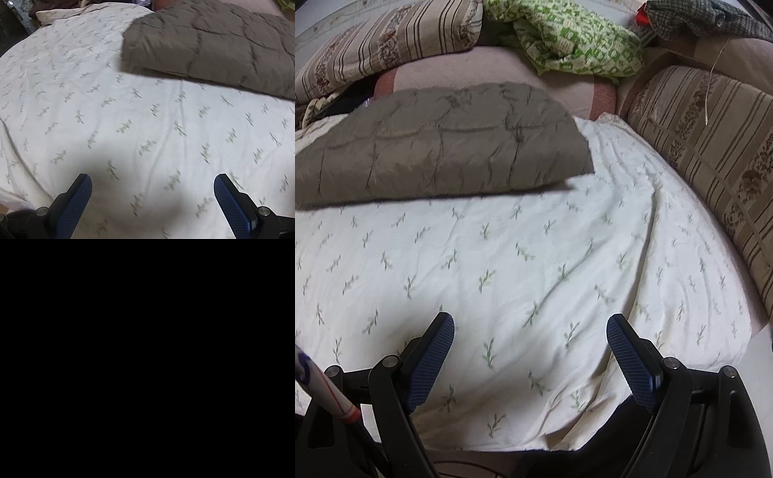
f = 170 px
The grey-brown quilted garment at pixel column 226, row 51 and point column 132, row 161: which of them is farther from the lens?
The grey-brown quilted garment at pixel column 226, row 51

camera to point column 168, row 106 distance pls
10.5in

How far from the camera would you say the white leaf-print sheet at pixel column 126, row 120 is?
9.8in

